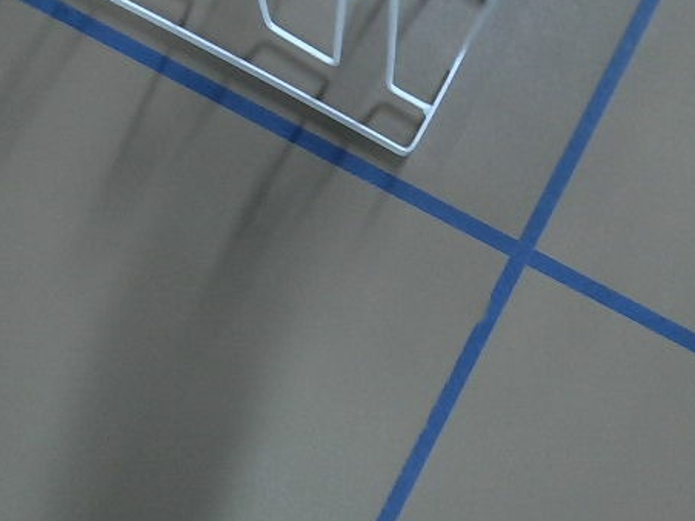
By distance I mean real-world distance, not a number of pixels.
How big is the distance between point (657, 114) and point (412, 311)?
0.578ft

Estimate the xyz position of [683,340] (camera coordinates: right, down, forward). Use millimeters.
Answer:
(188, 45, 399)

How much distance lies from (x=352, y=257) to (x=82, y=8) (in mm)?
201

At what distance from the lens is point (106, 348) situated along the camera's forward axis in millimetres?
386

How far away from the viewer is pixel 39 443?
1.260ft

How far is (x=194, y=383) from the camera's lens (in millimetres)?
388

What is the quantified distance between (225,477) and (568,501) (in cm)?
18.9

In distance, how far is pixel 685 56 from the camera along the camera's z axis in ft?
1.308

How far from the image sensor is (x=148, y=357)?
387 mm

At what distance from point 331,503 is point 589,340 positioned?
0.168 metres

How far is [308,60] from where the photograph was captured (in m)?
0.388

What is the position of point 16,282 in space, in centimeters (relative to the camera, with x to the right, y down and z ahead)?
(-17.9, 1.2, 38.4)

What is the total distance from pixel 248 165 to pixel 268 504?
0.186 m

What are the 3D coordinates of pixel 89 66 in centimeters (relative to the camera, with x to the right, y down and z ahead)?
(-14.1, -10.6, 38.6)

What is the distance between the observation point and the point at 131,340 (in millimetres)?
386

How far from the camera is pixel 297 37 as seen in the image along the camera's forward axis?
1.272ft

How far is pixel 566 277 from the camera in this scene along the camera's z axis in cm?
39.6

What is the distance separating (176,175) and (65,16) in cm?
10.6
